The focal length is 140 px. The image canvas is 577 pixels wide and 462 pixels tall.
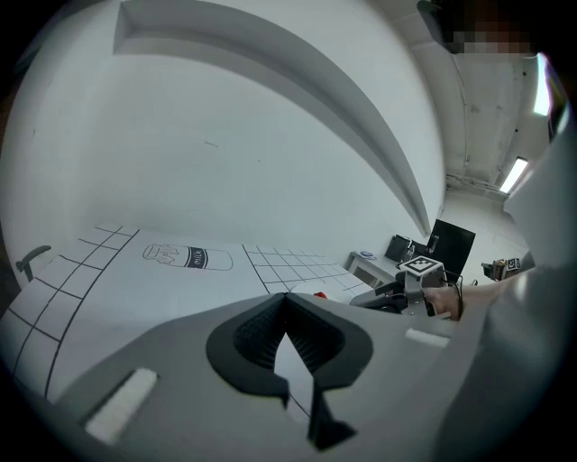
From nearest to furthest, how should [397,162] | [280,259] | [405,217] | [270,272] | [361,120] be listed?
[270,272], [280,259], [361,120], [397,162], [405,217]

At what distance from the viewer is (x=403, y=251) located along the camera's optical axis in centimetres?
112.1

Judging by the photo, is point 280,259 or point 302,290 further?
point 280,259

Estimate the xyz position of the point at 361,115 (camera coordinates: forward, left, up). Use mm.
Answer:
(502, -363, 564)

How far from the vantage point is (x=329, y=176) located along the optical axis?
0.604 meters

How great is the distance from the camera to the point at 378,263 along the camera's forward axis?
2.855 feet

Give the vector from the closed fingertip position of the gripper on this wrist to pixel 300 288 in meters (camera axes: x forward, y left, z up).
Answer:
(0.177, -0.020, -0.077)

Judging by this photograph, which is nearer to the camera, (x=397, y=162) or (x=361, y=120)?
(x=361, y=120)

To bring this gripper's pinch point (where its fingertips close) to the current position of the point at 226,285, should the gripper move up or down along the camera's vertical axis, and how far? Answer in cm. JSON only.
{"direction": "down", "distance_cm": 5.1}

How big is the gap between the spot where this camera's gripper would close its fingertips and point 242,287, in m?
0.174

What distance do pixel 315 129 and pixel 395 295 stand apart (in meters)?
0.625

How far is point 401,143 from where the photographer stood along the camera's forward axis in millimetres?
582

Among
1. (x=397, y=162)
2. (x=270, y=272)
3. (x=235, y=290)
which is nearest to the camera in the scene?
(x=235, y=290)

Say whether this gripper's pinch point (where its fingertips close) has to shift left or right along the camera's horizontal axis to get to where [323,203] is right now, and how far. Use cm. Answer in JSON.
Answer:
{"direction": "right", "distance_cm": 16.1}

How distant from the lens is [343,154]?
1.967 ft

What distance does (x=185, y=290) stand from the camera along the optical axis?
0.180 metres

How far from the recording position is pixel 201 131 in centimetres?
32.4

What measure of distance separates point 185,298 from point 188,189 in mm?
343

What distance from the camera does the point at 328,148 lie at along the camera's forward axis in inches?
21.70

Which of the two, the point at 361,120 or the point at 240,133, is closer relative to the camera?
the point at 240,133

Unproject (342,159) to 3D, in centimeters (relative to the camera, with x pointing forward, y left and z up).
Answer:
(60.7, -26.9, 35.0)

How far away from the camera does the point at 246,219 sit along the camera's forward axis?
48.9 cm

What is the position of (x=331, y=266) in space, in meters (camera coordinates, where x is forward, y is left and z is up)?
(0.497, -0.165, -0.142)

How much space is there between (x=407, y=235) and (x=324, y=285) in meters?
1.994

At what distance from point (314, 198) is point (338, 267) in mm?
319

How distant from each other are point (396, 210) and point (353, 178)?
2.593 ft

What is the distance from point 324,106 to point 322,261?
671mm
